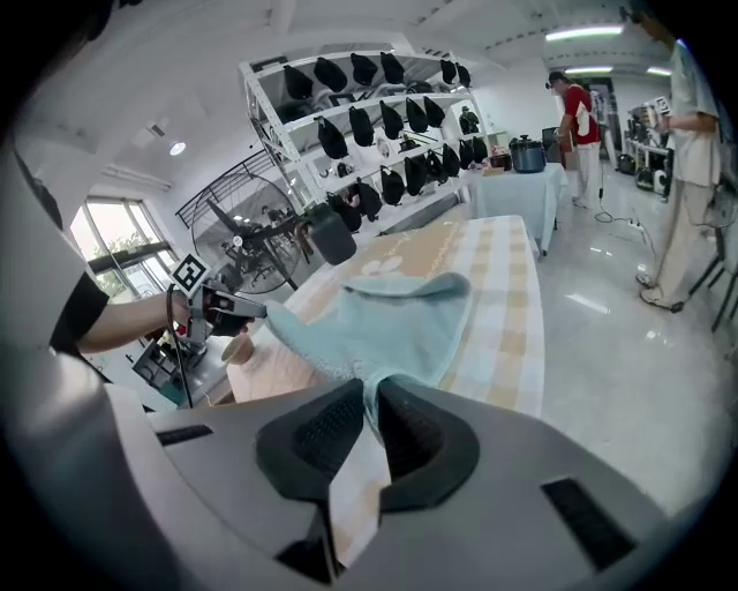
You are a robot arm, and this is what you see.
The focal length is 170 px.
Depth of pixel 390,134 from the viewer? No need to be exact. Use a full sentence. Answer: The range from the camera to pixel 390,134 is 91 centimetres.
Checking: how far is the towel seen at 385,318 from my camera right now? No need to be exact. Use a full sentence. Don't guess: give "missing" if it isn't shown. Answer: Along the camera's viewing axis, the towel seen at 385,318 is 30 centimetres out.
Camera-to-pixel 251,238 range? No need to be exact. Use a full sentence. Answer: In camera coordinates, pixel 251,238 has a depth of 93 centimetres.
